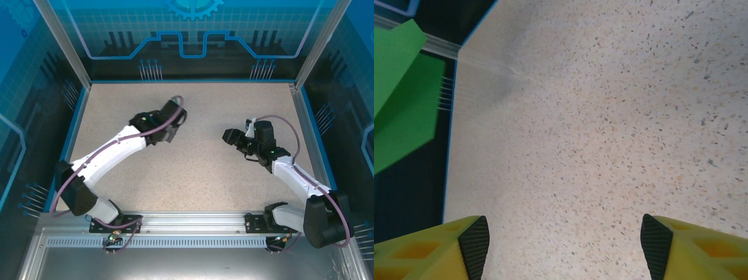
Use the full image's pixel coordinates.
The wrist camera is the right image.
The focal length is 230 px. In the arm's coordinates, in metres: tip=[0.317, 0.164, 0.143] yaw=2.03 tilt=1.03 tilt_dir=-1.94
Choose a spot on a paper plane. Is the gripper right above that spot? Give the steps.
Paper plane: at (400, 99)
Going straight down, the gripper lands at: (692, 209)
Gap right in the picture ≈ -0.210 m
Gap up in the picture ≈ 0.113 m
Picture right, in the arm's axes = (cos(yaw), sin(yaw)) = (cos(2.03), sin(2.03)) = (-0.443, 0.896)
Picture up, in the arm's axes = (-sin(yaw), cos(yaw)) = (-0.896, -0.443)
Move = gap right * picture right + gap up * picture up = -0.210 * (-0.443, 0.896) + 0.113 * (-0.896, -0.443) = (-0.008, -0.238) m
Target = tip + move = (0.317, 0.164) + (-0.008, -0.238) = (0.309, -0.074) m
Distance to move = sqrt((-0.008)^2 + (-0.238)^2) = 0.238 m
Lined up (within 0.02 m)? 0.238 >= 0.02, so no
